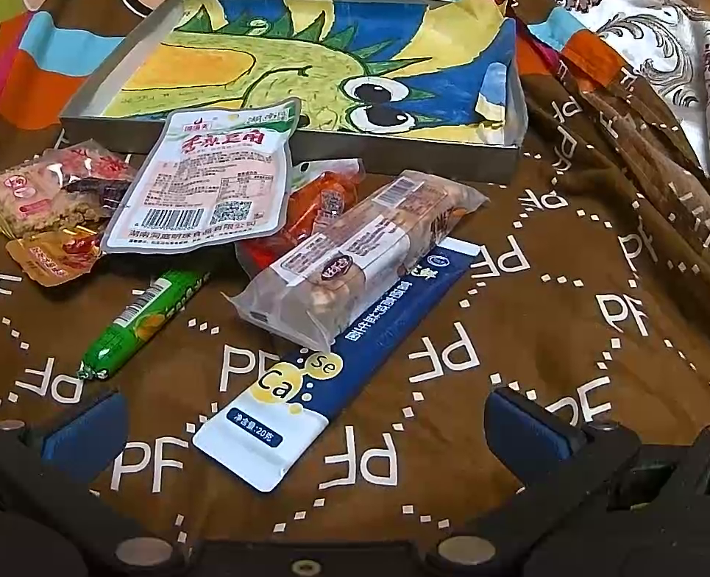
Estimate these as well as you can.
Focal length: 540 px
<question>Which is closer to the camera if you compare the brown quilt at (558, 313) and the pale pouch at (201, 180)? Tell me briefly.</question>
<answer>Closer: the brown quilt</answer>
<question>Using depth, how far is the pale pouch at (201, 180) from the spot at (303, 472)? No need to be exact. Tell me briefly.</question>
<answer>18 centimetres or so.</answer>
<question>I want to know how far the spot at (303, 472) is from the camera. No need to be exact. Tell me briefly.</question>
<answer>Maybe 21 centimetres.</answer>
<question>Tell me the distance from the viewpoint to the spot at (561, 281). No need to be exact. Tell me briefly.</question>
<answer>Around 27 centimetres.</answer>
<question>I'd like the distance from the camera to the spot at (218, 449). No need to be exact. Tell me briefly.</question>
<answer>It's 21 centimetres away.</answer>
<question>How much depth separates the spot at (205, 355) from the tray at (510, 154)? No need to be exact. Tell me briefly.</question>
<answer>The tray at (510, 154) is 9 centimetres farther back.</answer>
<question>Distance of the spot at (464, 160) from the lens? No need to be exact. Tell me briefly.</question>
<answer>35 centimetres from the camera.</answer>
